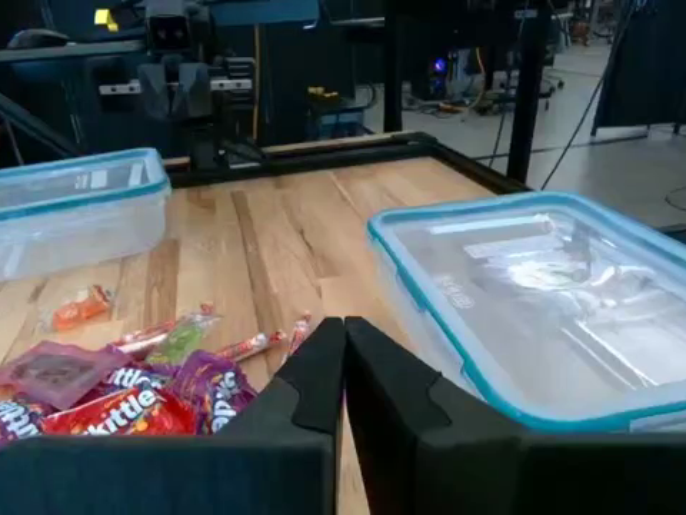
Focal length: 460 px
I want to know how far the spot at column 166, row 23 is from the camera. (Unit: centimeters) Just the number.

49.6

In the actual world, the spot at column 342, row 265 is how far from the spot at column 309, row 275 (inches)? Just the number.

1.5

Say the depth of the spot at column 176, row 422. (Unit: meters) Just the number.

0.270

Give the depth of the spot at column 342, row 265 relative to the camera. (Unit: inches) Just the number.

18.8

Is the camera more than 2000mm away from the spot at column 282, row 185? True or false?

false

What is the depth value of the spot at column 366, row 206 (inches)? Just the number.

24.1

